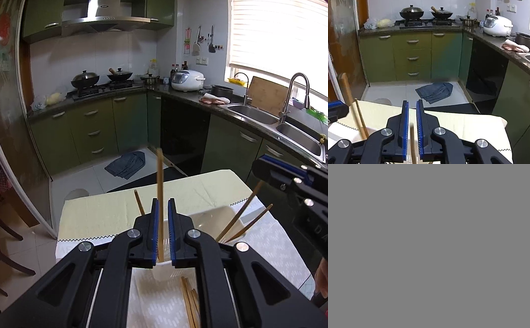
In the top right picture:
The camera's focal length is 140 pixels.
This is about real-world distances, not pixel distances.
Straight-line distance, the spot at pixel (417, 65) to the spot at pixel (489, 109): 1042 mm.
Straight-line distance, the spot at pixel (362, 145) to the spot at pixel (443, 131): 51 mm.
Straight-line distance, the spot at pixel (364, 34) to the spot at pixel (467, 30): 1210 mm.
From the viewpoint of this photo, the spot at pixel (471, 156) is 71 mm away.
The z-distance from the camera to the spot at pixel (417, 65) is 1757 mm.
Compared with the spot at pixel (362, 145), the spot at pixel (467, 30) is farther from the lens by 1411 mm.
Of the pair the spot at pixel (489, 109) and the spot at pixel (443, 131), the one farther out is the spot at pixel (489, 109).
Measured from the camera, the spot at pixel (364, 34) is 1426 mm away.
